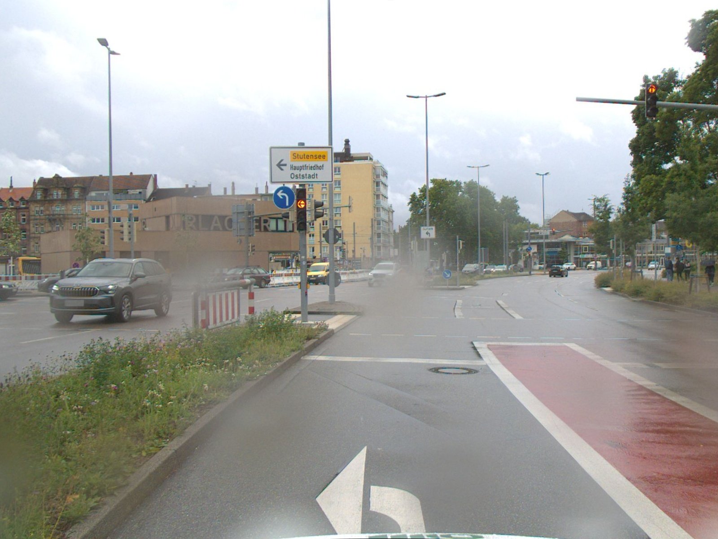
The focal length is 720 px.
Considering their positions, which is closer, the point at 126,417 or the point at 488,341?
the point at 126,417

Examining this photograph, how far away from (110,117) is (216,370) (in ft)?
107

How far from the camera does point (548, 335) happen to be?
1635cm

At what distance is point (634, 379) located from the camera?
9973 mm

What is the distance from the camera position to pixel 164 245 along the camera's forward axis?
64.8 m

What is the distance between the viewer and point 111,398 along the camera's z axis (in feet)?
21.8

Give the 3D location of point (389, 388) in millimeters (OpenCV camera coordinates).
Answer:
(378, 1398, 8963)

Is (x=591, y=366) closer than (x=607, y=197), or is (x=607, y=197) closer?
(x=591, y=366)

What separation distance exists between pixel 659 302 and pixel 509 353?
19.3 m

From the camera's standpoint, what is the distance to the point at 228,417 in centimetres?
701

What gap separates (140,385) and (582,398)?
196 inches

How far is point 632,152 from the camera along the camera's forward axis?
190 feet

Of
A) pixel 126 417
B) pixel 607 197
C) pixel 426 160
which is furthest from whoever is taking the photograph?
pixel 607 197

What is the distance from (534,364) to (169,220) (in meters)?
60.0

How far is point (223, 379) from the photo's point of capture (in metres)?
8.26

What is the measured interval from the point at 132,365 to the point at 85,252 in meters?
49.0

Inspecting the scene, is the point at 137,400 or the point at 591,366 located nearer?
the point at 137,400

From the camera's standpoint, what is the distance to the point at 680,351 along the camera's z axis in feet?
43.2

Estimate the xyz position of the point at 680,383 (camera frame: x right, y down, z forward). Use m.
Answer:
(4.29, 1.45, 9.52)

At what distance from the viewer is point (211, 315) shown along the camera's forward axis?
12.8m

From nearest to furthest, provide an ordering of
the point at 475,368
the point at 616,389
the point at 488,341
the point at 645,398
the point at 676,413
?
the point at 676,413 → the point at 645,398 → the point at 616,389 → the point at 475,368 → the point at 488,341

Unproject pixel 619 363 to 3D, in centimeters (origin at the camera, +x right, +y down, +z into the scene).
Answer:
(418, 144, 1147)

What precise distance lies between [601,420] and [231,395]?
3.85m
